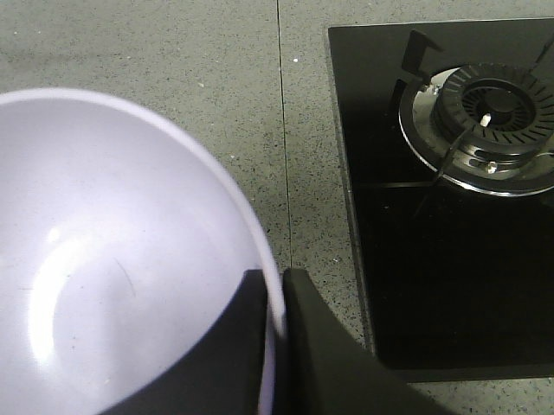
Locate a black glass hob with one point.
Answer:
(451,207)

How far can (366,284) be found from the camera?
0.34 meters

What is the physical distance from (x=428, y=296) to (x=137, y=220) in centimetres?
25.6

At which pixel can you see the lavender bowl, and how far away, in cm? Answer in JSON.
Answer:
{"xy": [113, 251], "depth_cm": 16.2}

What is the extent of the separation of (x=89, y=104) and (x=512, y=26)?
0.54 metres

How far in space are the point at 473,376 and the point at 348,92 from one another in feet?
0.96

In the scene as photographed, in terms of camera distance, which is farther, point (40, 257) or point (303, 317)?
point (40, 257)

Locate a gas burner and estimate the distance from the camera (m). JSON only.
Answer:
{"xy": [492, 117], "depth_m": 0.403}

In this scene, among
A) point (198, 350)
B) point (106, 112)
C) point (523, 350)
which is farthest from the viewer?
point (523, 350)

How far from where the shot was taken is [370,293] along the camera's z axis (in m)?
0.33

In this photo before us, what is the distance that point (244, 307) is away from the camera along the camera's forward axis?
93 millimetres

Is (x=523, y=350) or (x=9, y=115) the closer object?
(x=9, y=115)

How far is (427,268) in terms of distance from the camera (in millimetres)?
348

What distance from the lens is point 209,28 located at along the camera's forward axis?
0.55 meters

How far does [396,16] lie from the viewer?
0.55m

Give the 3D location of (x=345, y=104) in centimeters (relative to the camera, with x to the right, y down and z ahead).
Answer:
(7.1, -9.5, 45.4)

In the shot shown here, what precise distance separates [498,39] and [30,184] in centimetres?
52.2

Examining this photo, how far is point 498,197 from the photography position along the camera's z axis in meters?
0.39

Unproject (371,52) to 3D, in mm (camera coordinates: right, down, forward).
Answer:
(109, -165, 502)

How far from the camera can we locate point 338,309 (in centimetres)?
33.2
